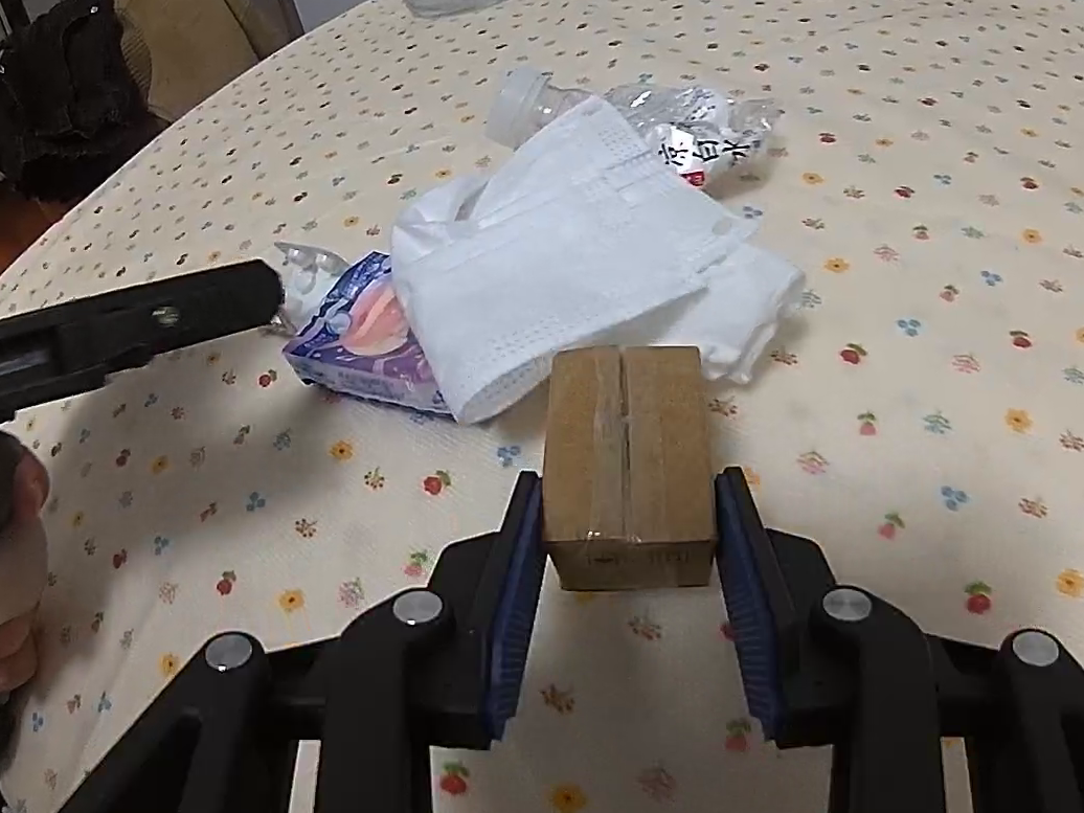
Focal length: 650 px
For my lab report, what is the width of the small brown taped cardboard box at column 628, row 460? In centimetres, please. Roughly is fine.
3

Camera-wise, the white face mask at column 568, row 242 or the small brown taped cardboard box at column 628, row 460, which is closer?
small brown taped cardboard box

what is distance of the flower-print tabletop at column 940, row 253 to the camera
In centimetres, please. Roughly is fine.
20

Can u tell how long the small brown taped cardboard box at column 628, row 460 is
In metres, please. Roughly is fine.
0.05

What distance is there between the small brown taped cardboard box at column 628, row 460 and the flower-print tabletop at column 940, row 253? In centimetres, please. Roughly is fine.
15

